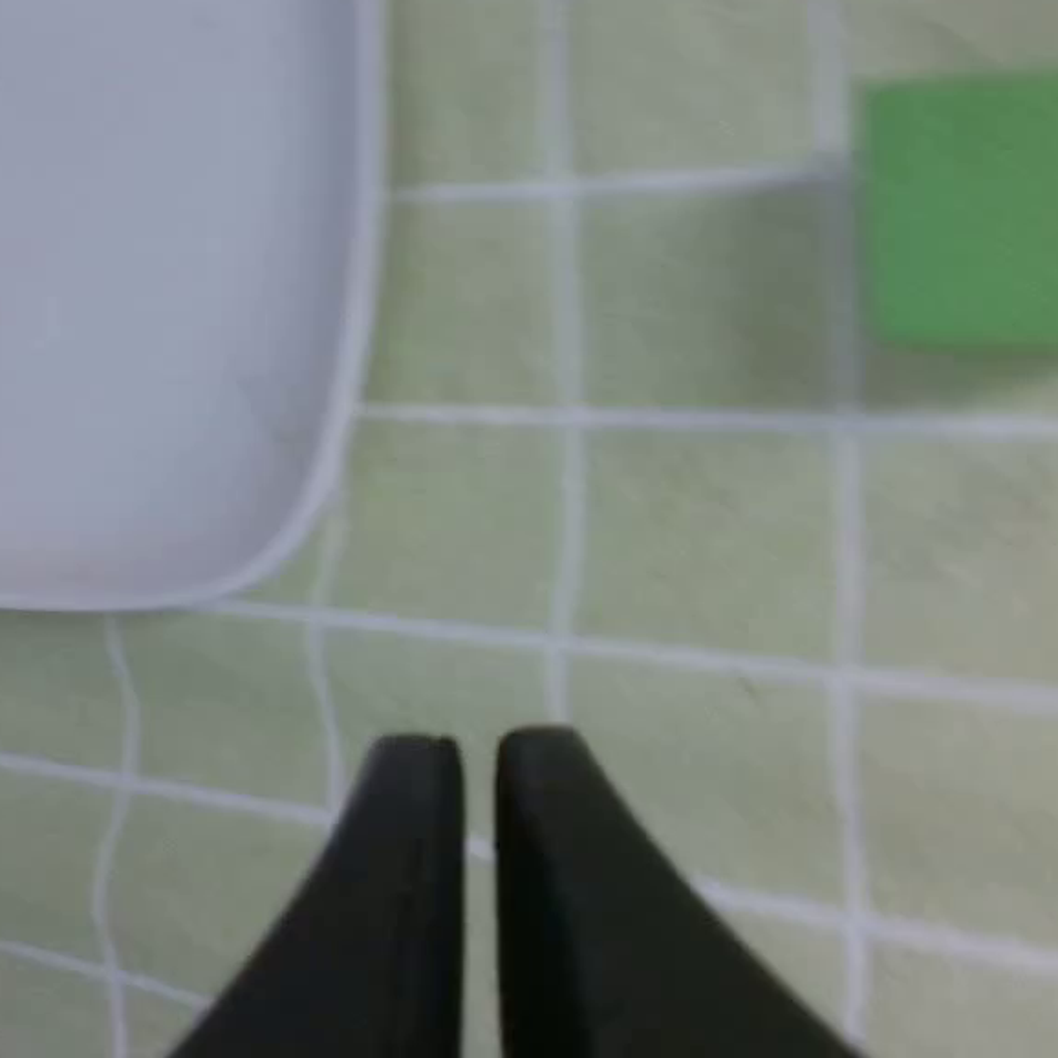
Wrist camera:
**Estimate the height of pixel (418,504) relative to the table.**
approx. 0.0 cm

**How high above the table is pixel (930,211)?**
approx. 3.5 cm

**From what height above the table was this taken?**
approx. 27.0 cm

